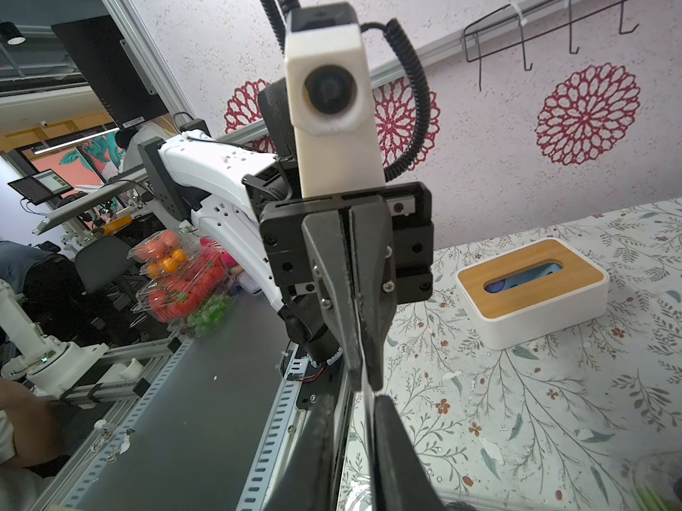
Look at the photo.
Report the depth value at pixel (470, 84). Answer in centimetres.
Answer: 53.7
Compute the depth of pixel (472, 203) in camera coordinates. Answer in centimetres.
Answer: 66.4
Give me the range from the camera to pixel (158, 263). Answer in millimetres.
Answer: 725
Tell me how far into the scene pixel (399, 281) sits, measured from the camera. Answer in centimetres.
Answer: 17.5
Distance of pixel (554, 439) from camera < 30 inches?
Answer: yes
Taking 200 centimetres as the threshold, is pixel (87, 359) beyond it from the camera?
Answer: no
